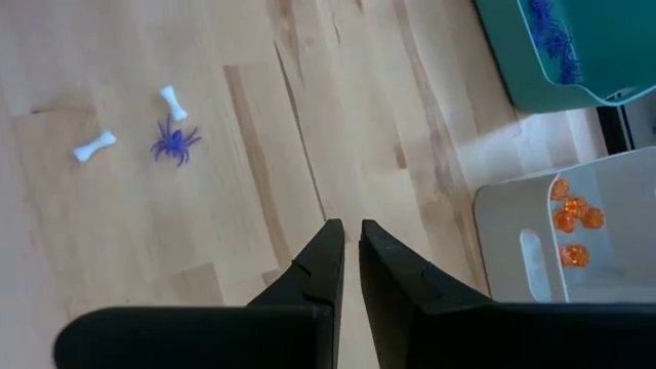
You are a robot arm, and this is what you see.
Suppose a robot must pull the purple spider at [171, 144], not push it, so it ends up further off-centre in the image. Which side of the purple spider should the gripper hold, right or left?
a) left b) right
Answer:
a)
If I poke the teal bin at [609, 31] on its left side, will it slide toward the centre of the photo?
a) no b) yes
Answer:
a)
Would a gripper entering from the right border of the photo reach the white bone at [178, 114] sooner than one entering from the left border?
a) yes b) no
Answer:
b)
